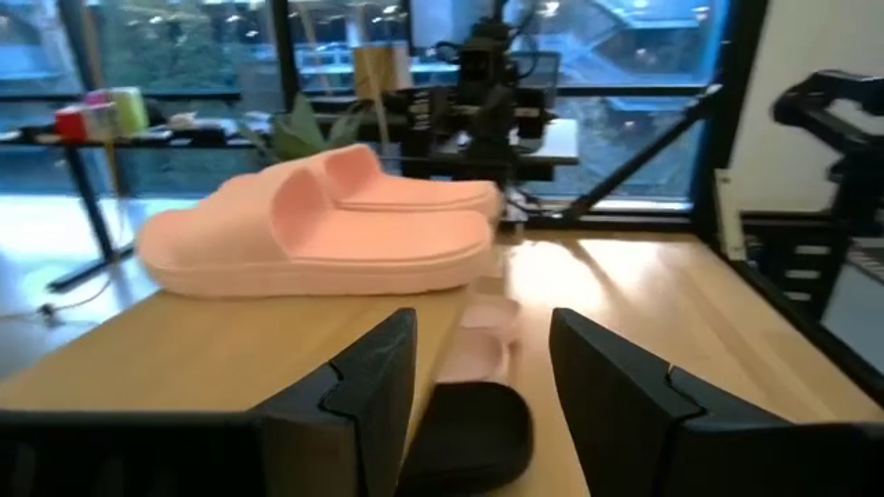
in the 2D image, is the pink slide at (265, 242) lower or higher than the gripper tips Higher.
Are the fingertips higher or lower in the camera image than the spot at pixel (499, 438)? Higher.
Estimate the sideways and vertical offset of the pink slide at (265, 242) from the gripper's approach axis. Left by 11.7cm, then down by 2.8cm.
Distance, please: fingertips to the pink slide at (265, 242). Approximately 19.4cm.
